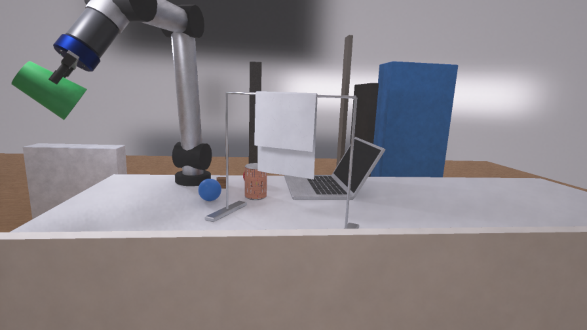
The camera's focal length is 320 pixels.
The range from the camera to the laptop seen at x=340, y=176 is 1.297 m.
The estimated depth of the ball seen at x=209, y=190 from the camera is 0.993 m.
From where the picture was taken, the cup seen at x=48, y=90 is about 0.627 m away.
The distance from the camera to the can seen at x=255, y=183 is 1.043 m.
Depth-wise, of the surface at x=101, y=4 and the surface at x=66, y=313, the nearer is the surface at x=66, y=313.
Comparing the surface at x=192, y=148 and the surface at x=38, y=209, the more distant object is the surface at x=38, y=209.
